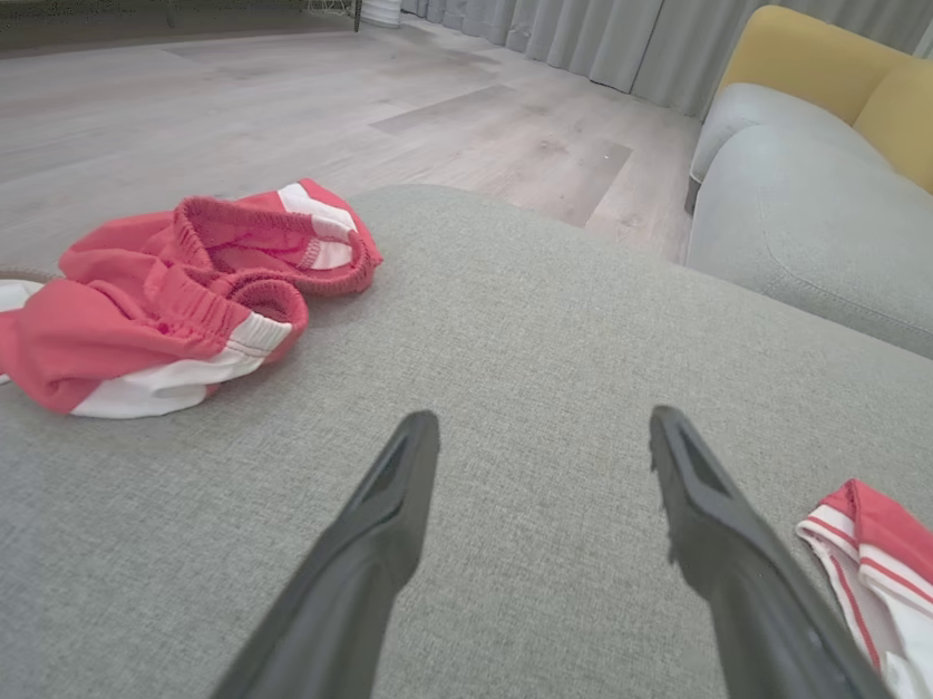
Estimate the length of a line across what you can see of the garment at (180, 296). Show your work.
Real size ≈ 18.5 cm
Endpoints: (18, 385), (348, 206)
Size in the image = √((348 - 18)² + (385 - 206)²) = 375 px
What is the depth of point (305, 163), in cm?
130.5
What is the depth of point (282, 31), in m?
2.262
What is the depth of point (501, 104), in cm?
230.2
